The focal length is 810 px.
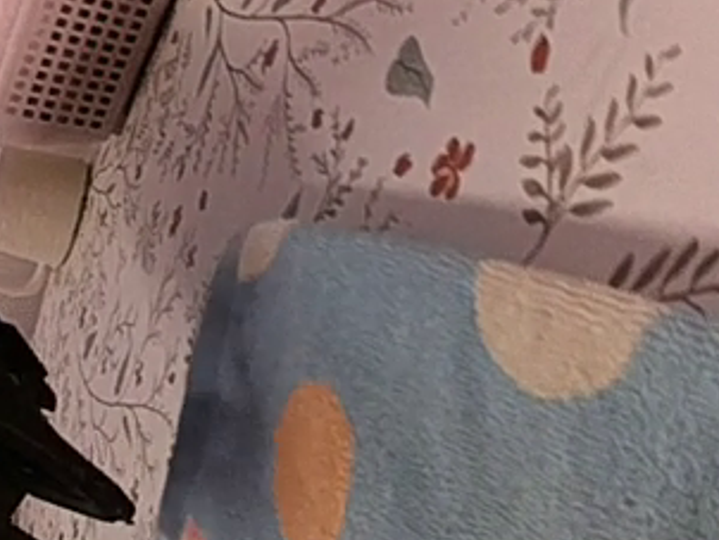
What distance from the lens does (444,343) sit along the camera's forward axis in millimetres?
157

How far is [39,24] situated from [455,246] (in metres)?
0.449

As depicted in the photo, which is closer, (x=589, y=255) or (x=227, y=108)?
(x=589, y=255)

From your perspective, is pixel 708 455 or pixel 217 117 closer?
pixel 708 455

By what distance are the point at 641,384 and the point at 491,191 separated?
77 millimetres

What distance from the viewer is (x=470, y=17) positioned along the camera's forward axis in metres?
0.211

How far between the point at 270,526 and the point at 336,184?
4.22 inches

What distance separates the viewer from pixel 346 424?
0.180 metres

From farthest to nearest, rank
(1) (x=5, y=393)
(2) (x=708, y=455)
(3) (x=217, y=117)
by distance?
1. (3) (x=217, y=117)
2. (1) (x=5, y=393)
3. (2) (x=708, y=455)

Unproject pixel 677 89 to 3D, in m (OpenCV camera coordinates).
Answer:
(0.058, -0.035, 0.141)

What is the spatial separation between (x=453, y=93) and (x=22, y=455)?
16.3 centimetres

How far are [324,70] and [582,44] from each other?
5.29 inches

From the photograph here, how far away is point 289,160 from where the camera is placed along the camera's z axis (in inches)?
11.51

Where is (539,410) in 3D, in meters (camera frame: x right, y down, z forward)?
(0.030, 0.023, 0.132)

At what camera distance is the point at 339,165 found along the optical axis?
0.256 meters

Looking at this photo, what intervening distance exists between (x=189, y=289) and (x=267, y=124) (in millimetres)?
84

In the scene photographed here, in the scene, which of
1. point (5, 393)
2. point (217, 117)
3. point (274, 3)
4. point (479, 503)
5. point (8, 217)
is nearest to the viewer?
point (479, 503)

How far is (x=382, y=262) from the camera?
183 mm

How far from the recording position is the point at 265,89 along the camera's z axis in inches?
13.24

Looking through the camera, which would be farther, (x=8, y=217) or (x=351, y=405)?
(x=8, y=217)

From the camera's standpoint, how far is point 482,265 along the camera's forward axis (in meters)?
0.152

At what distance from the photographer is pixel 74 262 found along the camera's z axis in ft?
2.156

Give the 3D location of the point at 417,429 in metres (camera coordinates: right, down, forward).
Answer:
(0.011, 0.031, 0.158)
